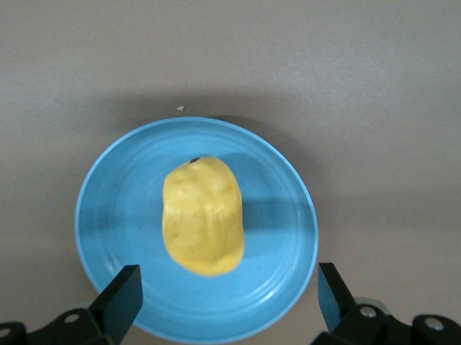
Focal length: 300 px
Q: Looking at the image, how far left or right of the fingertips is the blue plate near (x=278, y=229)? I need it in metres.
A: Right: 0.036 m.
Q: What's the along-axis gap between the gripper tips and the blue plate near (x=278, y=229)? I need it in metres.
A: About 0.088 m.
